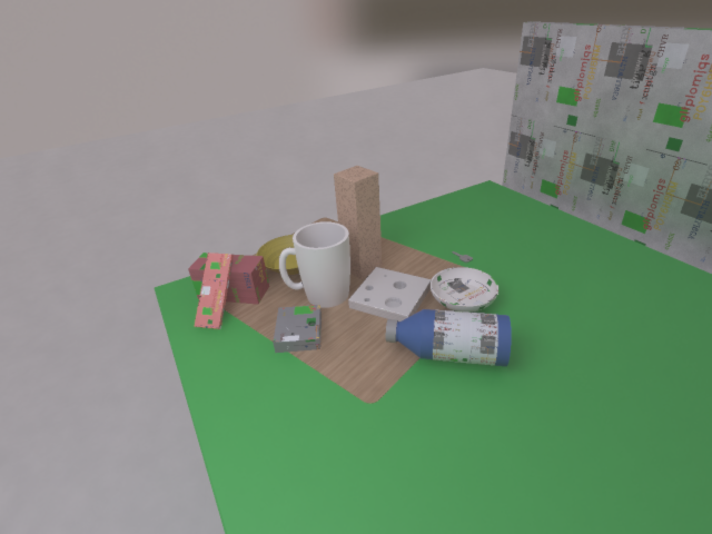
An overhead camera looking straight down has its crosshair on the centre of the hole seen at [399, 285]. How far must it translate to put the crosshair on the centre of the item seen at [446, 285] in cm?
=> Approximately 9.7 cm.
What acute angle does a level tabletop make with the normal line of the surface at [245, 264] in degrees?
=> Approximately 90 degrees.
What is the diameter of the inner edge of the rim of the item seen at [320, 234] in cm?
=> Approximately 7.4 cm.
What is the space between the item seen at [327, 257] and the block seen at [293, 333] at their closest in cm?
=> Approximately 1.4 cm.
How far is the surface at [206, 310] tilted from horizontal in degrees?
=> Approximately 43 degrees.
